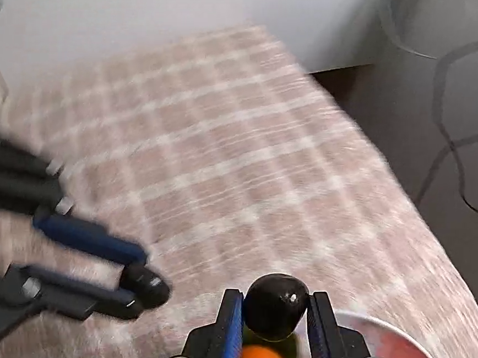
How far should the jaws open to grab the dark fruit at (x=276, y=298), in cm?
2.1 cm
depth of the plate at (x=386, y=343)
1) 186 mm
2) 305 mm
1
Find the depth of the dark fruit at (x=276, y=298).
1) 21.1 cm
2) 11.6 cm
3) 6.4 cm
2
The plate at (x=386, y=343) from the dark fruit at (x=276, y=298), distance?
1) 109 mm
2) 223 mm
1
